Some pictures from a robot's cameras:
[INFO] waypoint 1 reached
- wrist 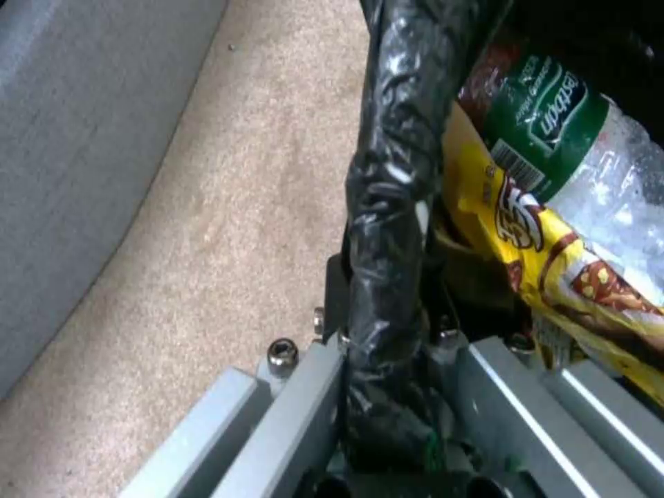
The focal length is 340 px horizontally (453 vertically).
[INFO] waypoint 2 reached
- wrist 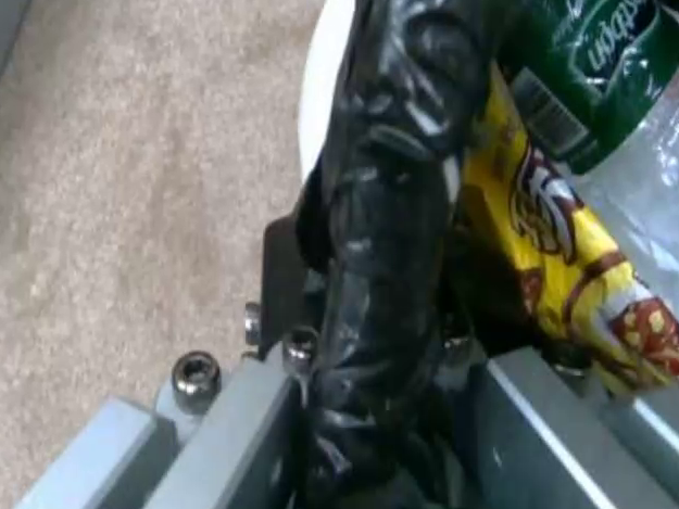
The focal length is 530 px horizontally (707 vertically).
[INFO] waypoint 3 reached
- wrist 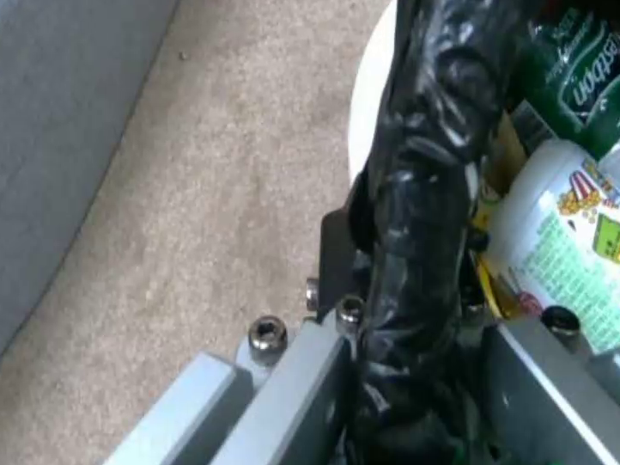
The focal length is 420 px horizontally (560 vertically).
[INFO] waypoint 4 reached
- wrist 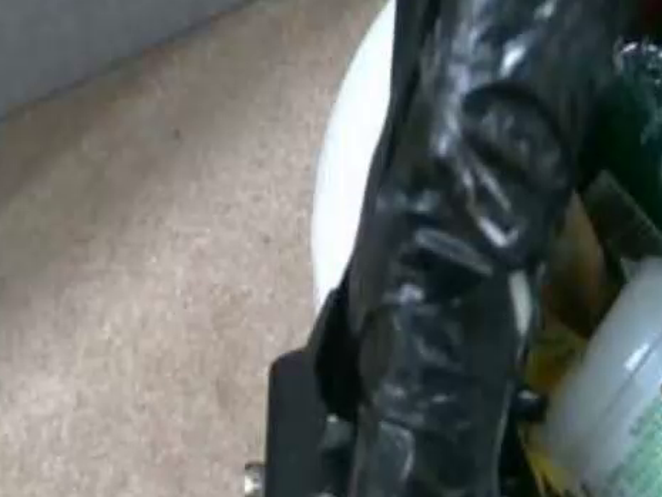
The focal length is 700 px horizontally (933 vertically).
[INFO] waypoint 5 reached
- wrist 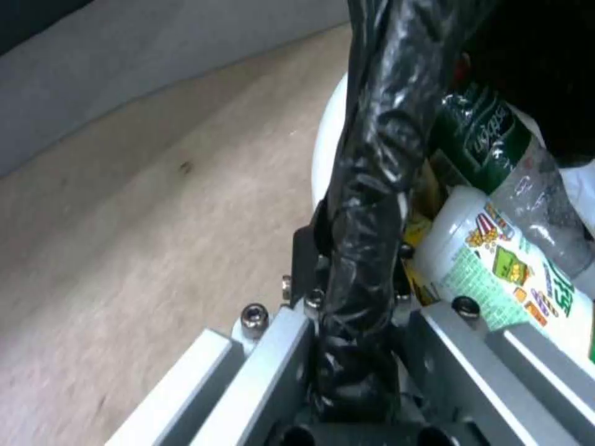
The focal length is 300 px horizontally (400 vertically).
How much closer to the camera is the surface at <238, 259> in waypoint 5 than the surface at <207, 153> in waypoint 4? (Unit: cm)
9.4 centimeters

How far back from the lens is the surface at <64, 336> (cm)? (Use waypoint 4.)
43.6 centimeters

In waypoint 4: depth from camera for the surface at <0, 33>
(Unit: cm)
45.1 centimeters

